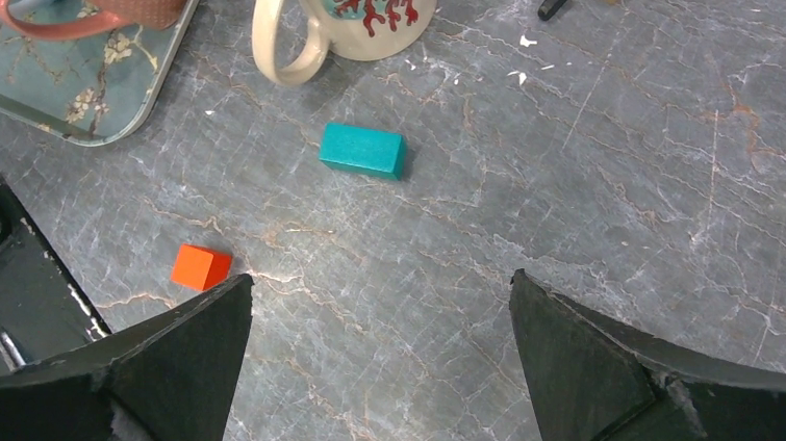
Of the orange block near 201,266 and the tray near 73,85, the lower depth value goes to the orange block.
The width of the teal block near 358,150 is 0.027 m.
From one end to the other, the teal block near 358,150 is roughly 0.053 m.
